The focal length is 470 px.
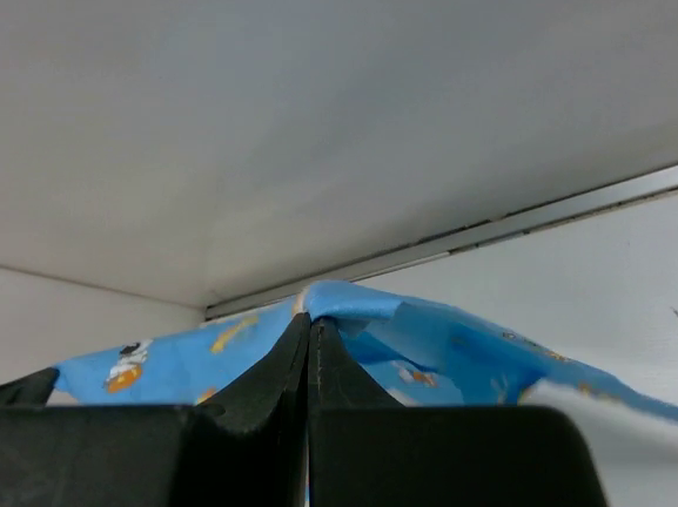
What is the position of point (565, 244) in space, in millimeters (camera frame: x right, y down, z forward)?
(247, -9, 508)

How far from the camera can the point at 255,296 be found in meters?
0.876

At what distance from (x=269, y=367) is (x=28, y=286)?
2.836ft

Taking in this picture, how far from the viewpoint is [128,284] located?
863mm

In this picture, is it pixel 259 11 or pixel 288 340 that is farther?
pixel 259 11

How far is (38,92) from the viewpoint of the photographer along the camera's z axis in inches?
15.88

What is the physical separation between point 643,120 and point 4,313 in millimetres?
916

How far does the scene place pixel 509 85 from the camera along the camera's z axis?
381 mm

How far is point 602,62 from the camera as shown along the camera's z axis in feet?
1.171

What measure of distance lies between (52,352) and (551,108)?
2.742 feet

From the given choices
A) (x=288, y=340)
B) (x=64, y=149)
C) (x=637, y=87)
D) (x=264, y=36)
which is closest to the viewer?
(x=288, y=340)

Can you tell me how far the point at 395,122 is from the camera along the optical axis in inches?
16.90

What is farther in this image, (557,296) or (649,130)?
(557,296)

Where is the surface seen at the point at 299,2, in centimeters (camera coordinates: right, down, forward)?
(-2.7, -17.2, 31.8)

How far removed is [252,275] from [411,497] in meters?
0.793

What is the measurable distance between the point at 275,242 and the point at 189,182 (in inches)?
7.00

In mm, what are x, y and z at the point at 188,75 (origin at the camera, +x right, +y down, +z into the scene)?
(-125, -147, 383)

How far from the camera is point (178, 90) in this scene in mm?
399

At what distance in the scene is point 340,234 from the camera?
2.125ft

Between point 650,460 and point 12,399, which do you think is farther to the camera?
point 12,399

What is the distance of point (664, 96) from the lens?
386 millimetres

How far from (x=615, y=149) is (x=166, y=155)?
0.452 meters

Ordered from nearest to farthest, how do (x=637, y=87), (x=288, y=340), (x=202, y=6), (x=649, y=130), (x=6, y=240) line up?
(x=288, y=340), (x=202, y=6), (x=637, y=87), (x=649, y=130), (x=6, y=240)
